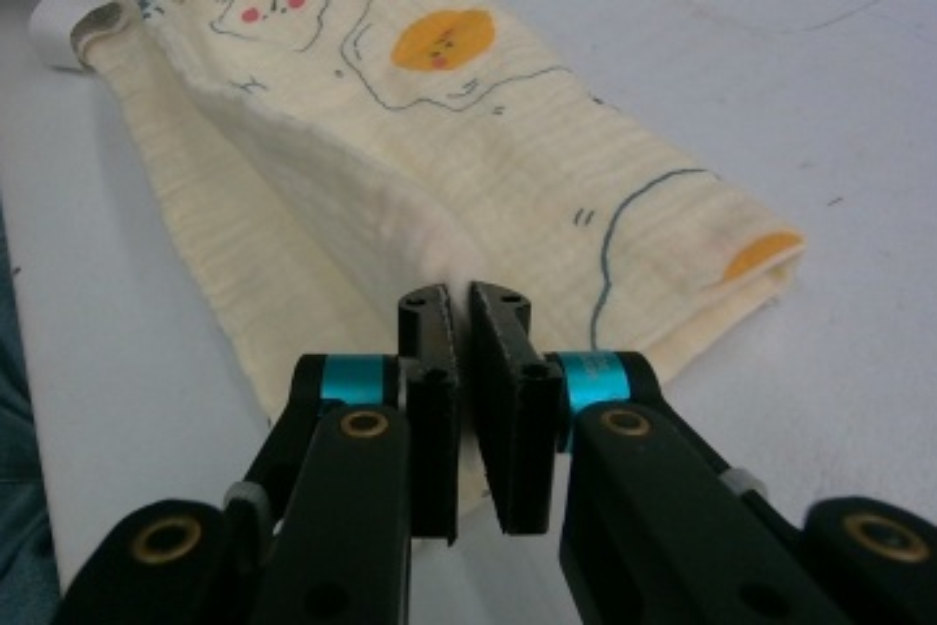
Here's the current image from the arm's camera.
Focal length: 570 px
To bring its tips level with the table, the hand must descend 0.035 m.
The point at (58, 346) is 0.000 m above the table.
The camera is 0.133 m above the table.
